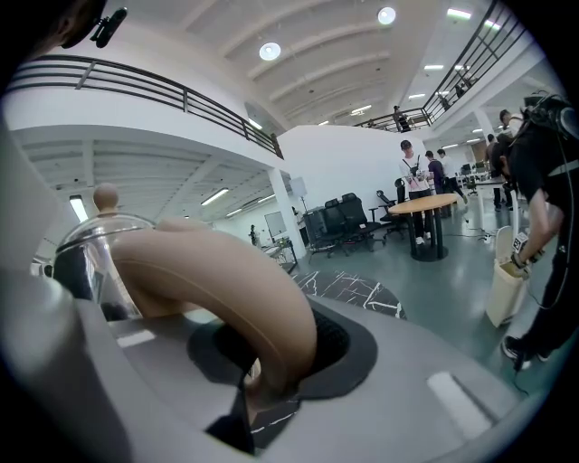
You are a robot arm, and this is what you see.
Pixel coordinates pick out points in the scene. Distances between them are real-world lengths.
d(point x=359, y=118, point x=327, y=116):
6 feet.
camera-to-point x=370, y=112 distance:
18 feet.
proximity winner point x=327, y=116 vs point x=169, y=189:
Point x=169, y=189.
true distance point x=169, y=189 to point x=307, y=216:
11 feet.
point x=370, y=112 ↔ point x=335, y=293 distance:
30 feet.
point x=307, y=216 z distance from camera:
11 feet.
point x=260, y=121 distance from viewpoint:
18 feet.
measured depth of point x=359, y=118:
19 feet.
